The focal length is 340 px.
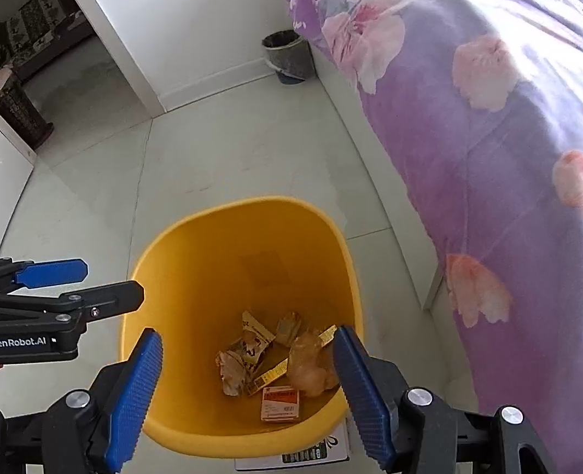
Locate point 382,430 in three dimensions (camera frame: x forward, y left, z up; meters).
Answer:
(0.072, -0.024, -0.047)

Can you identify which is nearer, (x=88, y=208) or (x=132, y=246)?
(x=132, y=246)

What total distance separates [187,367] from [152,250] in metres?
0.146

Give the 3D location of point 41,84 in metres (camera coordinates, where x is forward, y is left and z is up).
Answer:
(2.471, 2.483, 1.617)

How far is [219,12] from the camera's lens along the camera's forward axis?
938mm

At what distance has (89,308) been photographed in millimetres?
142

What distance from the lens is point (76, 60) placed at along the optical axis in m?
2.431

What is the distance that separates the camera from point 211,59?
108.3cm

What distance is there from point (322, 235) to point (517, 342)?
0.189 metres

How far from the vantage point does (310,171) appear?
2.797 feet

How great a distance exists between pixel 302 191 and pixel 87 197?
784mm

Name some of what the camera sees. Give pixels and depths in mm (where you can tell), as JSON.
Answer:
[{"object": "flat printed card", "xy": [295, 455]}, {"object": "open doorway", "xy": [31, 35], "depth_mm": 2845}]

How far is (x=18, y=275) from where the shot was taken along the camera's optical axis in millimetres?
178

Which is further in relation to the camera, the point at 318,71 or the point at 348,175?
the point at 318,71

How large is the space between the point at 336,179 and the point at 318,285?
0.458 m

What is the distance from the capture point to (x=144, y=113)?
49.95 inches

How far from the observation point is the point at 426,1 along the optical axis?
271 millimetres

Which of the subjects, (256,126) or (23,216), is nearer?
(256,126)
